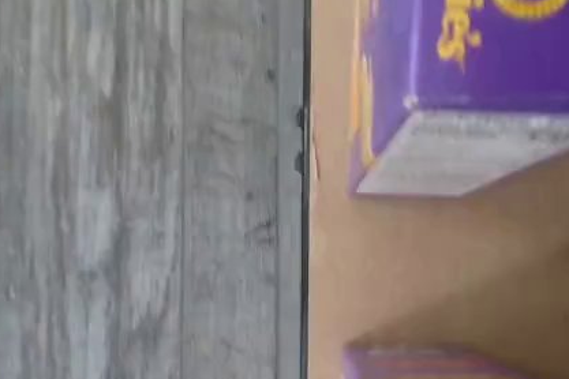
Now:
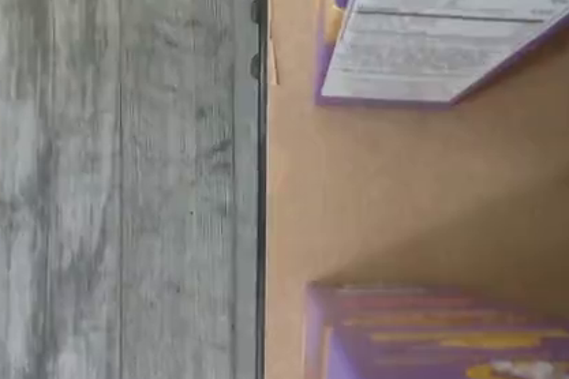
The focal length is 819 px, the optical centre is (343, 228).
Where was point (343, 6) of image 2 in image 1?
[378, 153]
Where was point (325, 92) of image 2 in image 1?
[359, 190]
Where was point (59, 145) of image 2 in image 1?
[131, 225]
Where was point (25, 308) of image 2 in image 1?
[100, 364]
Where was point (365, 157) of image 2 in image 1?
[390, 239]
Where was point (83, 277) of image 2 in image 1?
[150, 337]
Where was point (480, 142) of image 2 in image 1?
[486, 226]
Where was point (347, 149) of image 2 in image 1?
[376, 232]
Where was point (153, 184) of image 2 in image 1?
[209, 257]
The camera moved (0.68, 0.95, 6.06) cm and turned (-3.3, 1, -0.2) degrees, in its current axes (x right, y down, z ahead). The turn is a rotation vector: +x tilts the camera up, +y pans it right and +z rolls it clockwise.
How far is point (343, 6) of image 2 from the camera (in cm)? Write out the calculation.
Match in image 1: (378, 153)
Lens distortion: small
Without the rotation = (378, 153) rotated by (3.3, -1, 0.2) degrees = (364, 105)
Disparity in y = 105 - 6 = 99 px
Pixels from centre = 105 - 228 = -123 px
Depth = (focal length * move down - pixels from centre * move ahead) / disparity = (819 * 0.95 - (-123) * 6.06) / 99 = (778.05 - (-745.38)) / 99 = 1523.43 / 99 = 15.4 cm
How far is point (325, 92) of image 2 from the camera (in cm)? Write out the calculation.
Match in image 1: (359, 190)
Lens distortion: small
Without the rotation = (359, 190) rotated by (3.3, -1, 0.2) degrees = (345, 143)
Disparity in y = 143 - 92 = 51 px
Pixels from centre = 143 - 228 = -85 px
Depth = (focal length * move down - pixels from centre * move ahead) / disparity = (819 * 0.95 - (-85) * 6.06) / 51 = (778.05 - (-515.1)) / 51 = 1293.15 / 51 = 25.4 cm
